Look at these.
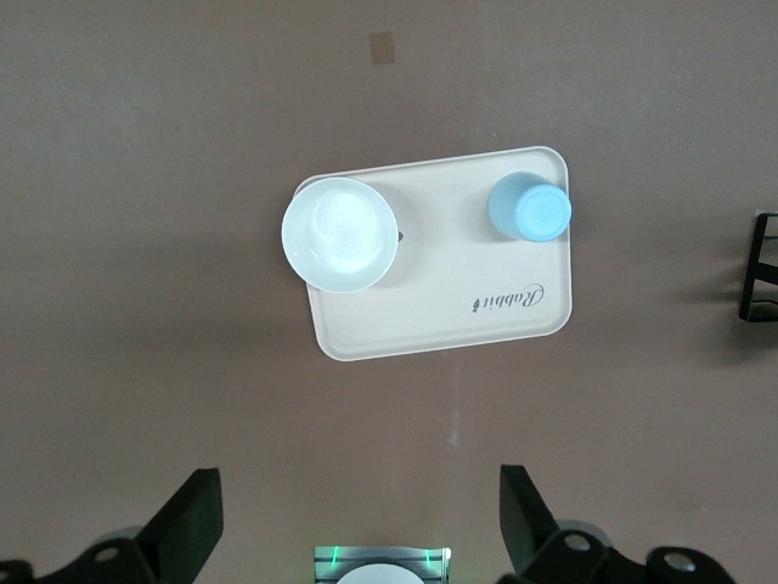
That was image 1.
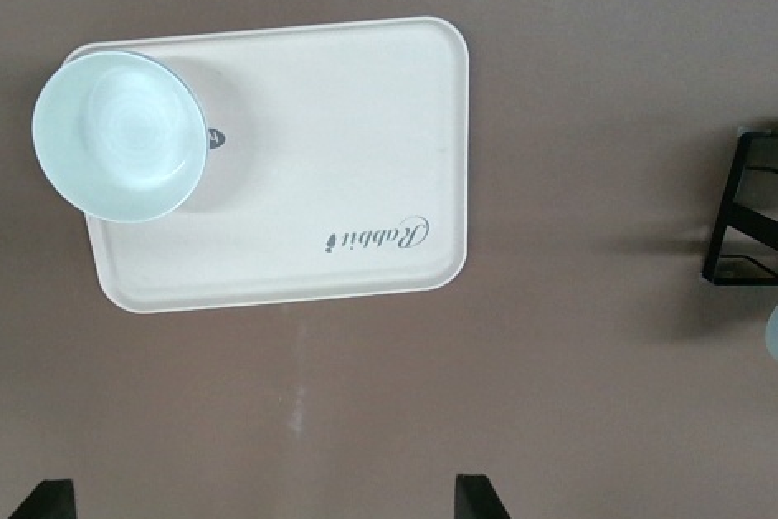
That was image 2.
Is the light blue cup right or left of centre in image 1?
right
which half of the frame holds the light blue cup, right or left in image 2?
left
